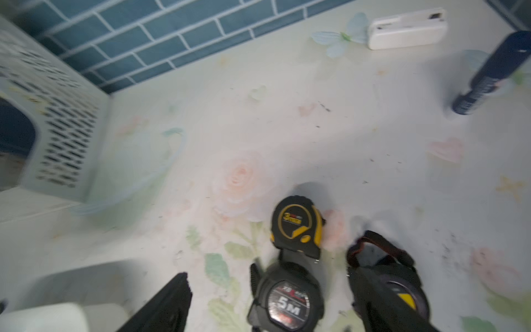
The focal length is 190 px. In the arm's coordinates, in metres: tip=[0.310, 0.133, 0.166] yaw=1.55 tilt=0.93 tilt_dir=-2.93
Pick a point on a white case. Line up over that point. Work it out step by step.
White case: pixel (417, 28)
Going straight down, the gripper lands at: (301, 272)
Offset right in the picture: about 0.197 m
Offset up in the picture: about 0.316 m
Picture right, in the arm's axes = (cos(yaw), sin(yaw)) = (cos(1.55), sin(1.55)) = (0.021, 1.000)
Picture up, in the arm's axes = (-sin(yaw), cos(yaw)) = (-1.000, 0.021)
Move = offset right * picture right + offset up * picture up = 0.197 * (0.021, 1.000) + 0.316 * (-1.000, 0.021) = (-0.312, 0.204) m
Goal = tip + move = (0.310, 0.133) + (-0.312, 0.204) = (-0.002, 0.337) m
Distance to move = sqrt((-0.312)^2 + 0.204^2) = 0.373 m
Lined up before moving (within 0.02 m)? 0.373 >= 0.02, so no
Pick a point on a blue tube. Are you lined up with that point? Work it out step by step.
Blue tube: pixel (485, 82)
Going straight down, the gripper lands at: (301, 272)
Offset right in the picture: about 0.208 m
Offset up in the picture: about 0.172 m
Picture right, in the arm's axes = (cos(yaw), sin(yaw)) = (cos(1.55), sin(1.55)) = (0.021, 1.000)
Picture up, in the arm's axes = (-sin(yaw), cos(yaw)) = (-1.000, 0.021)
Move = offset right * picture right + offset up * picture up = 0.208 * (0.021, 1.000) + 0.172 * (-1.000, 0.021) = (-0.168, 0.212) m
Goal = tip + move = (0.310, 0.133) + (-0.168, 0.212) = (0.142, 0.345) m
Distance to move = sqrt((-0.168)^2 + 0.212^2) = 0.270 m
Lined up (within 0.02 m)? 0.270 >= 0.02, so no
